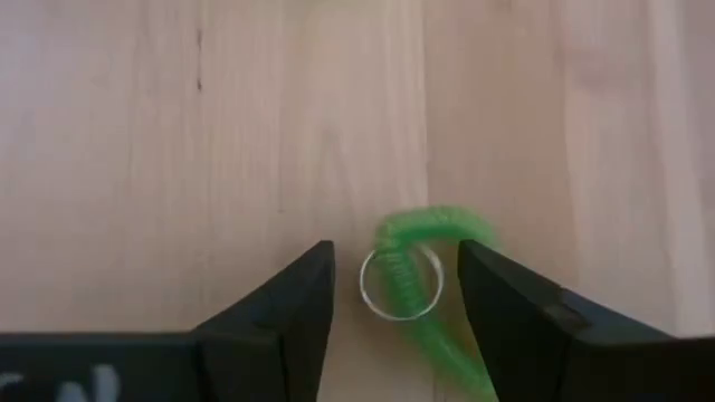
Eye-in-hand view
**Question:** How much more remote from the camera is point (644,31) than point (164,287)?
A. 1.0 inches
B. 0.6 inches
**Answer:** A

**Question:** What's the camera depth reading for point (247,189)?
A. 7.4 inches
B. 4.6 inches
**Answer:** B

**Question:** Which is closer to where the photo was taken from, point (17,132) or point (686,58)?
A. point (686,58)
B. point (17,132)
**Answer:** B

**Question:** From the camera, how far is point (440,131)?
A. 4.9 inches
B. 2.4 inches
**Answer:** A

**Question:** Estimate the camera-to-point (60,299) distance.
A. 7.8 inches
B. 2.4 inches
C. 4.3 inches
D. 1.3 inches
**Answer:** C

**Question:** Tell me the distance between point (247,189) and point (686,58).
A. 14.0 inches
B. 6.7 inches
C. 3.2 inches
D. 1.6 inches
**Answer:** B

